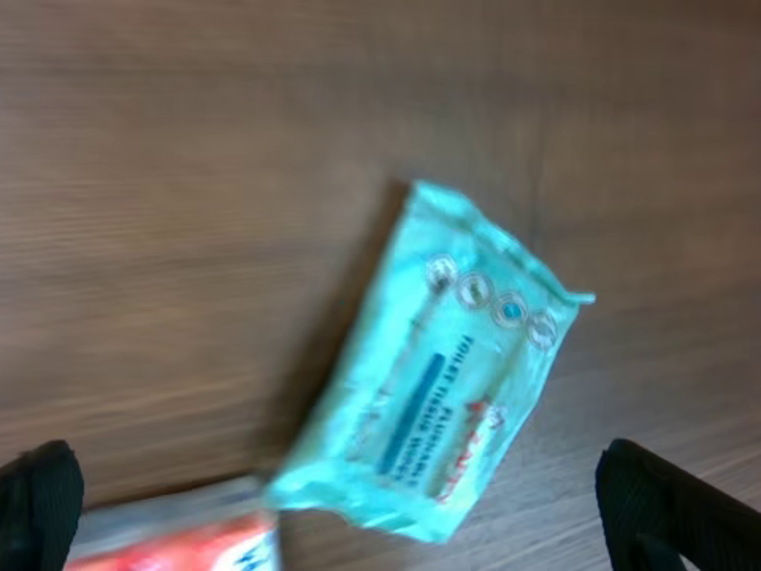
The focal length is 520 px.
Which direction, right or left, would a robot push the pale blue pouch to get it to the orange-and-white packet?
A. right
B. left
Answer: B
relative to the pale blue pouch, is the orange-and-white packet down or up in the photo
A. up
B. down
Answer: B
